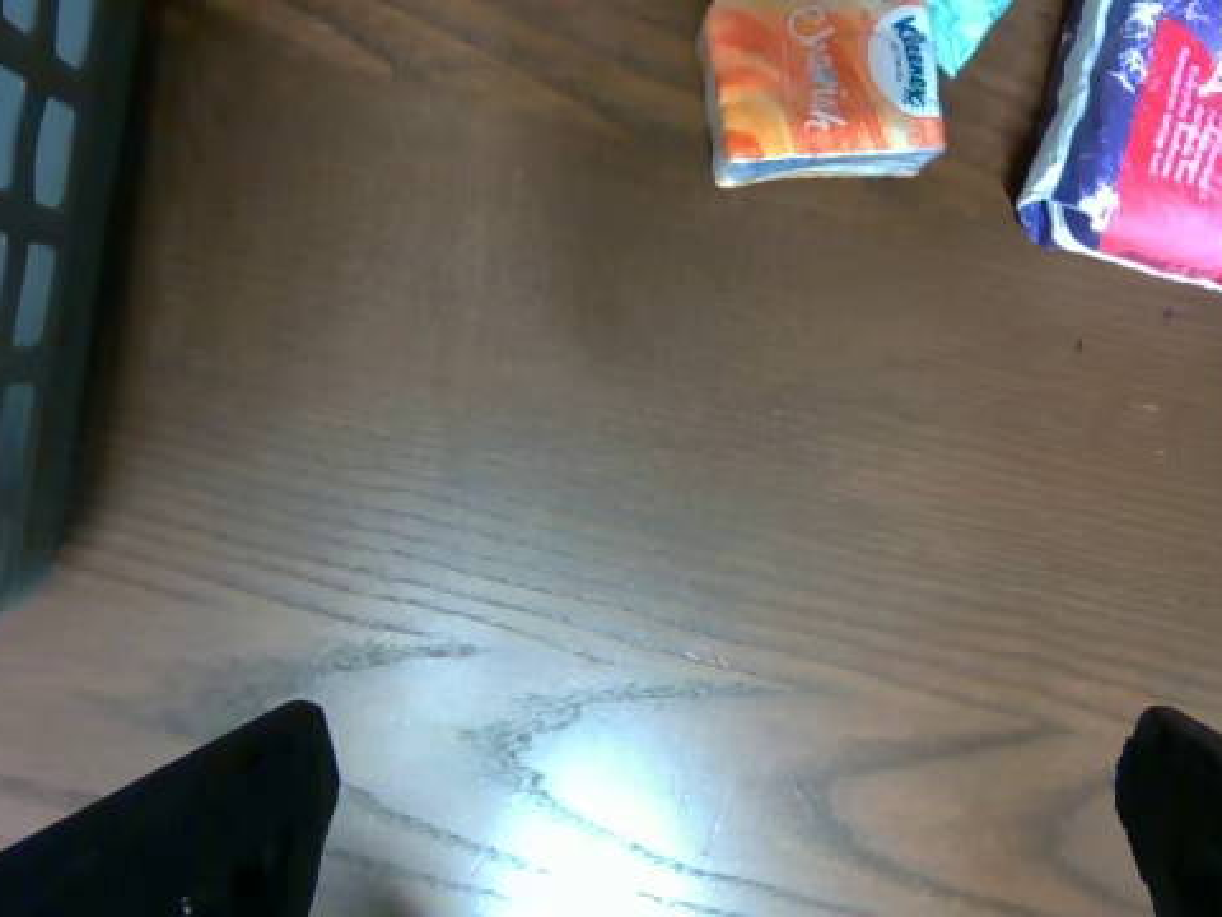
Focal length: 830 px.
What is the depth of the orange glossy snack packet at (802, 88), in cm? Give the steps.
Actual size ≈ 7.3 cm
Opposite edges: (706, 94), (937, 80)
Size in the image = sqrt((937 - 706)^2 + (94 - 80)^2) = 231 px
Distance = focal length * actual size / size in the image = 830 * 7.3 / 231 = 26.2 cm
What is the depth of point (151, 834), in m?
0.067
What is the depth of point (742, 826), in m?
0.307
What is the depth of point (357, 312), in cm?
27.2
